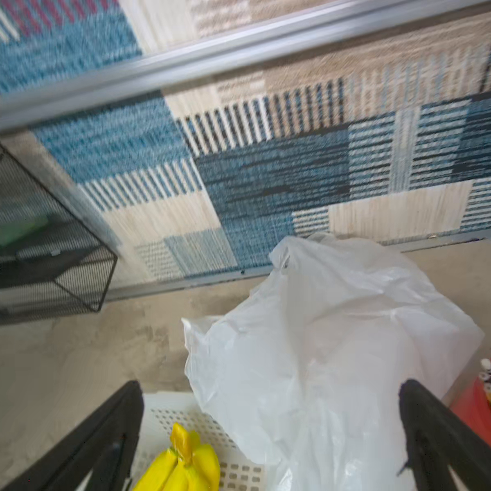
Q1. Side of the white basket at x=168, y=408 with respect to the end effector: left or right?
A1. Looks like left.

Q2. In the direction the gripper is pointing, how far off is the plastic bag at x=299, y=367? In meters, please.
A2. Something like 0.140 m.

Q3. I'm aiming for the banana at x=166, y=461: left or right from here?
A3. Left.

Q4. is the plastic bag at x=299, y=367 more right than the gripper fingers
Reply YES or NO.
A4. YES

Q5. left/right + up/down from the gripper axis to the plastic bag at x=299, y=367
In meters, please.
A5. To center the plastic bag at x=299, y=367 on the tool axis, the gripper moves 0.027 m to the right and 0.146 m down.

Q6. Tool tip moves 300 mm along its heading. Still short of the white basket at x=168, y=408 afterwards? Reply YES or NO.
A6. NO

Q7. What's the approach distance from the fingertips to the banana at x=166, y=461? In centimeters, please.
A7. Roughly 12.6 cm.

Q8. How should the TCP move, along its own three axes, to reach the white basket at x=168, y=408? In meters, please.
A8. It's 0.137 m to the left, 0.253 m down and 0.170 m forward.

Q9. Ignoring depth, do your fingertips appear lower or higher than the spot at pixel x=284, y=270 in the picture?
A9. The fingertips are lower in the picture.

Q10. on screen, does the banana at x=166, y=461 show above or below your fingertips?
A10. The banana at x=166, y=461 appears below the fingertips in the image.

